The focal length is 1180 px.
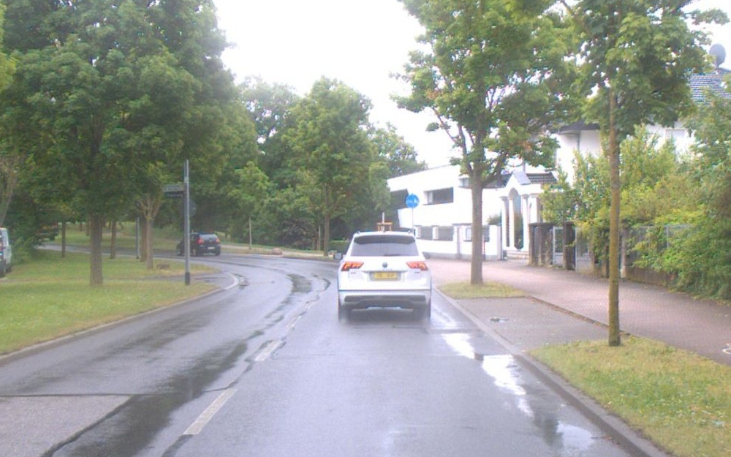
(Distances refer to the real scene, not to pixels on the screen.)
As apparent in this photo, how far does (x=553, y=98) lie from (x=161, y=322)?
475 inches

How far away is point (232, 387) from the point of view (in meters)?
12.9

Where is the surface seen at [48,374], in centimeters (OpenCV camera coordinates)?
(-378, 166, 1420)

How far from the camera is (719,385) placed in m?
11.5

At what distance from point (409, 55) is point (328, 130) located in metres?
32.6

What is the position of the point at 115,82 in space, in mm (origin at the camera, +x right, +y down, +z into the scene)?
(-6755, -3752, 32172)

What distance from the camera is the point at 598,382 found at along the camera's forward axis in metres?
11.9

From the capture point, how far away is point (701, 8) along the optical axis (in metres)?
14.7

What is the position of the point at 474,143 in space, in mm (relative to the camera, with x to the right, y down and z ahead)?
(3001, -2223, 32452)

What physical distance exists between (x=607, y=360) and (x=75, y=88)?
69.9 feet

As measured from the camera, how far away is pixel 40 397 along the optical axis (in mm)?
12416

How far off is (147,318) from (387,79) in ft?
38.7

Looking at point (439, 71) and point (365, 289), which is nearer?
point (365, 289)

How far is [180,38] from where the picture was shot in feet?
116

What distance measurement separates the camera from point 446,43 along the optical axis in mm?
31439

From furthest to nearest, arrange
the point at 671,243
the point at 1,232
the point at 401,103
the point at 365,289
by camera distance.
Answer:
the point at 1,232 > the point at 401,103 > the point at 671,243 > the point at 365,289

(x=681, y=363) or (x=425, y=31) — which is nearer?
(x=681, y=363)

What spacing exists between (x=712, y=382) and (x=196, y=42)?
24.6m

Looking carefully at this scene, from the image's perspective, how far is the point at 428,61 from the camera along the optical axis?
3402 centimetres

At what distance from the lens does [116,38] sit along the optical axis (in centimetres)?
3223

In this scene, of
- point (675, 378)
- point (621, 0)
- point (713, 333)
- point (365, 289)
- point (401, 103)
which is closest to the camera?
point (675, 378)

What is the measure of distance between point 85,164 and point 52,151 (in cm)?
130
